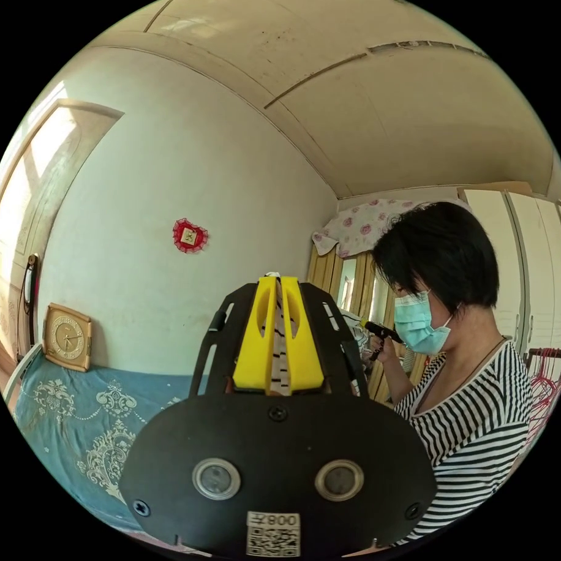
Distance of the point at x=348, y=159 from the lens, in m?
Estimated at 1.928m.
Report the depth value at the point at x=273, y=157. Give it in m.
It's about 1.730m away.
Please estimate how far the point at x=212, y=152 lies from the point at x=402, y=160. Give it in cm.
It comes to 223.4cm.
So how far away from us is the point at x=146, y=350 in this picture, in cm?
Approximately 92.7cm.
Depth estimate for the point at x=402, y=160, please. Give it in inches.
About 61.7in from the camera.
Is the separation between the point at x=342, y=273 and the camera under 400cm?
yes
